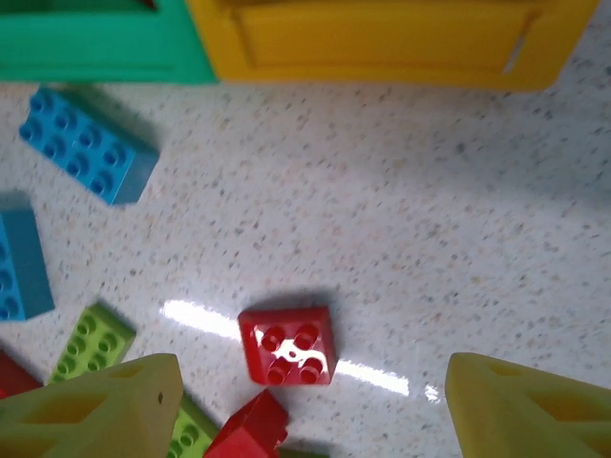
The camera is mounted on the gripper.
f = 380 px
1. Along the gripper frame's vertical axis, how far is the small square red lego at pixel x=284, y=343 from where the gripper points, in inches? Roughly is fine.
2in down.
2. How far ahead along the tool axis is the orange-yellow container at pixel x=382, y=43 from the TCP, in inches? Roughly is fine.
3in.
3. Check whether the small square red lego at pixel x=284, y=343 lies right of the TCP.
Nope.
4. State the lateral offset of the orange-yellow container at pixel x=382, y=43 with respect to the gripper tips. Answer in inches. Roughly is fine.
1in right.
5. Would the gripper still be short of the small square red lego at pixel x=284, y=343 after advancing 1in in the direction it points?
Yep.
